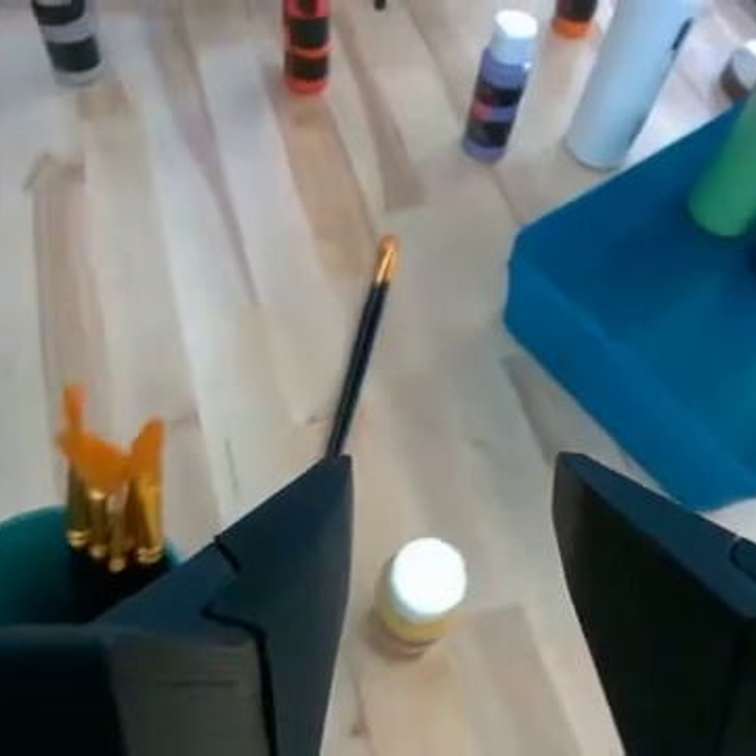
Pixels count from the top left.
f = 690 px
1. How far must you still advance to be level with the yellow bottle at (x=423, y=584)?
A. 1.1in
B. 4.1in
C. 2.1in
B
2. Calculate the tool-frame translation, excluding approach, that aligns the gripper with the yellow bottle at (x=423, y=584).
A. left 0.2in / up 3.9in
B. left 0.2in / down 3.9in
B
